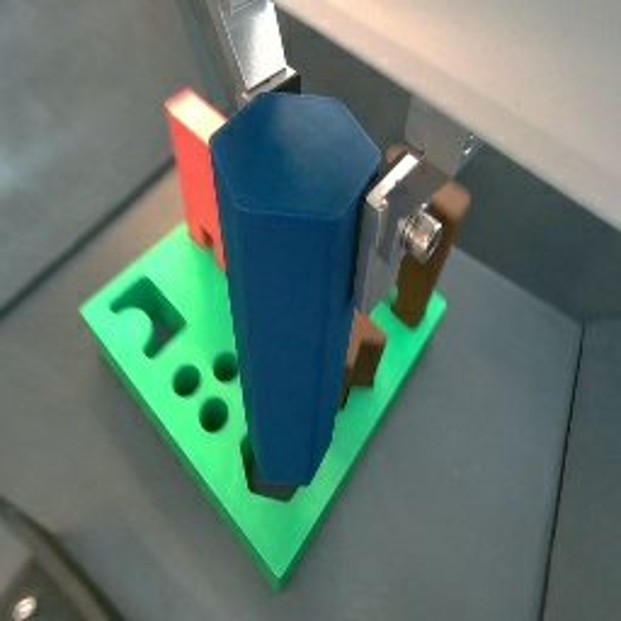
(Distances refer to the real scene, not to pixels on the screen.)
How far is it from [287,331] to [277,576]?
164 mm

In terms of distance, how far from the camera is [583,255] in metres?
0.387

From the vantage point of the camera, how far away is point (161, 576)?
10.86 inches

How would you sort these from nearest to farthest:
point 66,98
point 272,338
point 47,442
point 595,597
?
point 272,338 < point 595,597 < point 47,442 < point 66,98

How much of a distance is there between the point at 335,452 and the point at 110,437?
0.193 m

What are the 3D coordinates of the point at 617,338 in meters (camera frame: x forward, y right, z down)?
(0.375, 0.314, 0.021)

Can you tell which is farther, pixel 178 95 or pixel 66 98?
pixel 178 95

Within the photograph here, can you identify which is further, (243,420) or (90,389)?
(90,389)

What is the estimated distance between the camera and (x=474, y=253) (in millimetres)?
444

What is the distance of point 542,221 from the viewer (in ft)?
1.300

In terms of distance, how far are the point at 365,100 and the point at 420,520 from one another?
34.6 centimetres

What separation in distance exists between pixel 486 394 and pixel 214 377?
10.13 inches

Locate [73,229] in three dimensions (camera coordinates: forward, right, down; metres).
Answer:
(0.403, -0.246, -0.065)

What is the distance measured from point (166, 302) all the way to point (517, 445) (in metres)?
0.333

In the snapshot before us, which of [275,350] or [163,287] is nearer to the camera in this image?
[275,350]

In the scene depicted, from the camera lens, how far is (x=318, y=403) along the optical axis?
0.506ft

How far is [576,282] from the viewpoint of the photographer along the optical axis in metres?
0.400

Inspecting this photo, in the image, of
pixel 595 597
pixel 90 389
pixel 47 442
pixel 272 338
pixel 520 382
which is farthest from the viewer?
pixel 520 382

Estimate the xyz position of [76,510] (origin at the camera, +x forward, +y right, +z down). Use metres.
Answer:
(0.291, -0.177, 0.117)

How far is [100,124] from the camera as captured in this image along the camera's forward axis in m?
0.428

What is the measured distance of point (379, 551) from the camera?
0.966 ft

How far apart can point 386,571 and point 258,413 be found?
0.193 meters

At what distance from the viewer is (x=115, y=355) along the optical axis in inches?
11.76
